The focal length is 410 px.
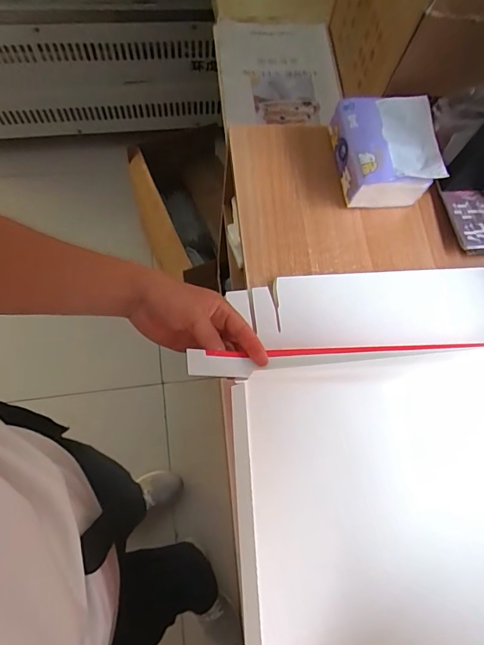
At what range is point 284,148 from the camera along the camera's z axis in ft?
1.868

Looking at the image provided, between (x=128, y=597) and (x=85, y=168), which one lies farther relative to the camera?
(x=85, y=168)

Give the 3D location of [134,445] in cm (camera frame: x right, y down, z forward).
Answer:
(-32.1, 37.0, 121.9)

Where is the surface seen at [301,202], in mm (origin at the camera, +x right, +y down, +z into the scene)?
(80, -161, 545)

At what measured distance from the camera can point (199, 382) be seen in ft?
4.051

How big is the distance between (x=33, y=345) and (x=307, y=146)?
3.213 ft

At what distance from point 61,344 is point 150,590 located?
693 mm

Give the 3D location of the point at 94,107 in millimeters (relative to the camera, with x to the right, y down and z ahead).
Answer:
(-464, -677, 1278)

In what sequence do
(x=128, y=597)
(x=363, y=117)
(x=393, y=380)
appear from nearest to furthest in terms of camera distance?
(x=393, y=380) < (x=363, y=117) < (x=128, y=597)

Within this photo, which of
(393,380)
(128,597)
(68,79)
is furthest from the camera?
(68,79)

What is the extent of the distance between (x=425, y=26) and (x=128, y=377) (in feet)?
3.522

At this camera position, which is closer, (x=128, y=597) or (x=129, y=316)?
(x=129, y=316)

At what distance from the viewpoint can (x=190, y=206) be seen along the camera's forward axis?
1241 mm

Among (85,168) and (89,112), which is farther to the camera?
(85,168)

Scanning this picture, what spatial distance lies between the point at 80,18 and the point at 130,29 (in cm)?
12.3

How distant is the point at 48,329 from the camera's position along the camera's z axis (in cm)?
118.4

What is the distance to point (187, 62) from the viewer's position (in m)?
1.192

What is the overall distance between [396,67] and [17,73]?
3.597 ft

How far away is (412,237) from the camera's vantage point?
539 millimetres

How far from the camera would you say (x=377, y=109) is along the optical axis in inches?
20.86

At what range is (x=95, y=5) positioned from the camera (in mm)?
976

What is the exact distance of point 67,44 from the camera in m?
1.071

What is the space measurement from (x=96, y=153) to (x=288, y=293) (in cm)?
120.6
